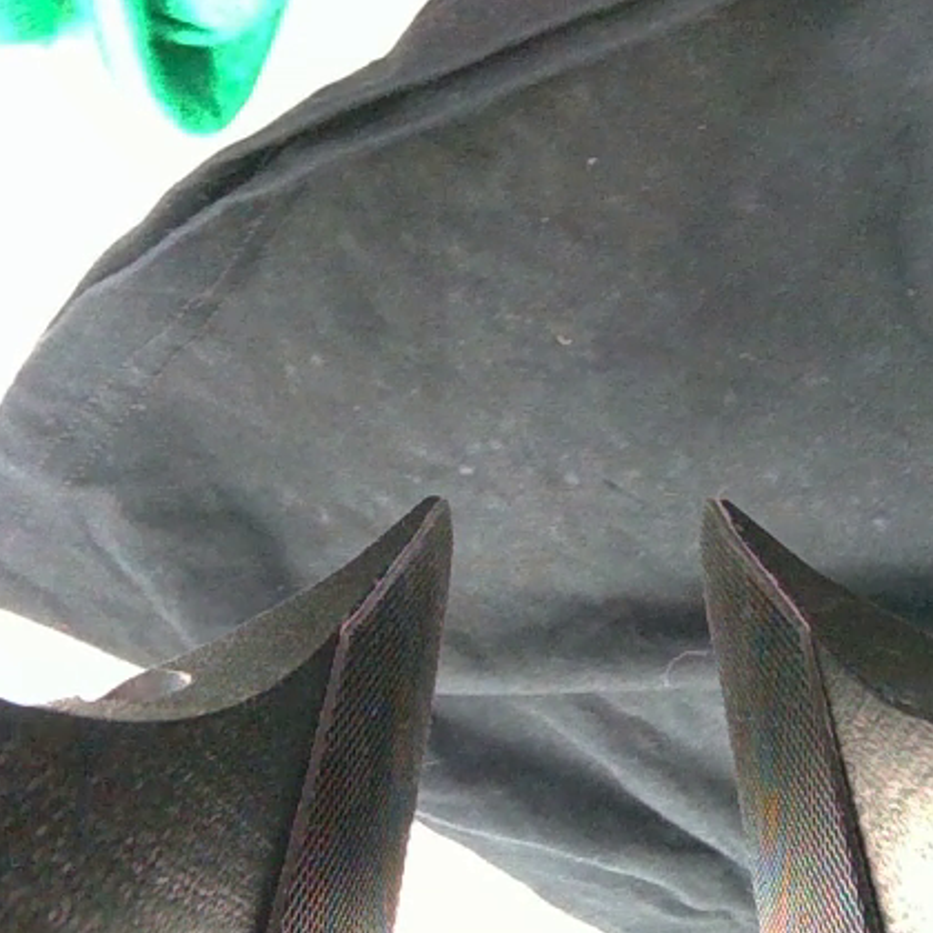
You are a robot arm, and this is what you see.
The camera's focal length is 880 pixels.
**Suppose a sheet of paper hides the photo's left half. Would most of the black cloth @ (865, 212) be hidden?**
no

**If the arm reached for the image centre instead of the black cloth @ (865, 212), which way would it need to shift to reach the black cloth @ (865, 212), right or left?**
right

